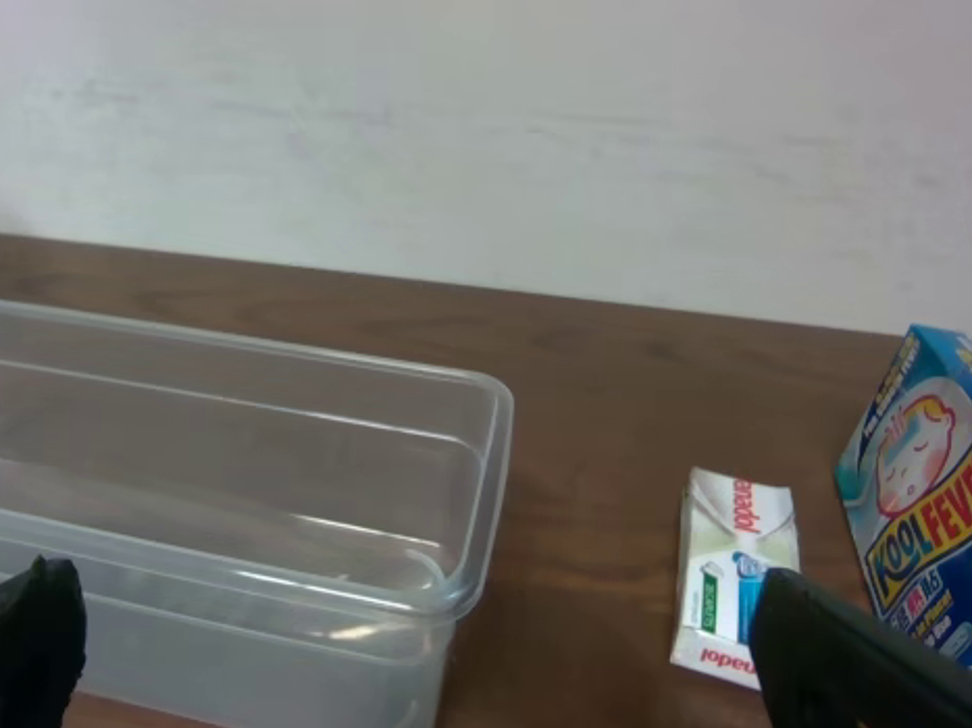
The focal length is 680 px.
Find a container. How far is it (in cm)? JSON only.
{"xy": [259, 479], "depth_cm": 34.8}
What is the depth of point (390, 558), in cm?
33.1
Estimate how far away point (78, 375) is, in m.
0.339
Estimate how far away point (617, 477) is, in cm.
39.6
